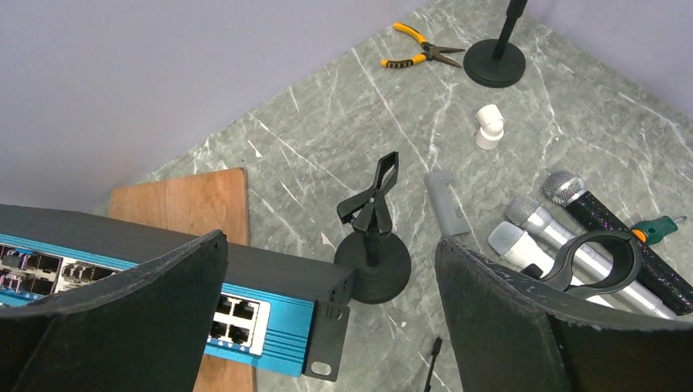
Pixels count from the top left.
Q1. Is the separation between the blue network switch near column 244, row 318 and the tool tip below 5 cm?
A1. No.

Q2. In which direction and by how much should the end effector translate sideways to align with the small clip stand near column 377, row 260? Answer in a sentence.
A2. Relative to the jaws, the side-to-side position of the small clip stand near column 377, row 260 is 4.7 cm right.

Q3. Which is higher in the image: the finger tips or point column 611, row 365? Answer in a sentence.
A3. The finger tips are higher in the image.

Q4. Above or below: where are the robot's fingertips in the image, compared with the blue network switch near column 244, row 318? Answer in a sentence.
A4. The robot's fingertips appear above the blue network switch near column 244, row 318 in the image.

